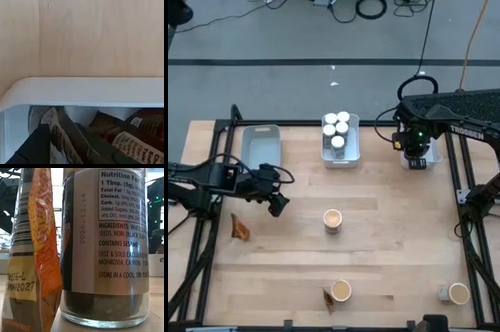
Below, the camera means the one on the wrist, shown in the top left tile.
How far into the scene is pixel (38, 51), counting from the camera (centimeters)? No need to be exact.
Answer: 16 centimeters
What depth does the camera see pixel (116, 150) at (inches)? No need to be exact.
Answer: 3 inches
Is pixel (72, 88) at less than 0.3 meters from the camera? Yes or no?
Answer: yes
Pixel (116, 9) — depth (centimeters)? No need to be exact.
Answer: 17 centimeters
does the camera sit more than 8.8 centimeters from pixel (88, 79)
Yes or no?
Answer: yes
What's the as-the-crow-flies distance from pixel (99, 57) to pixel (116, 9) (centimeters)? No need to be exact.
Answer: 4 centimeters
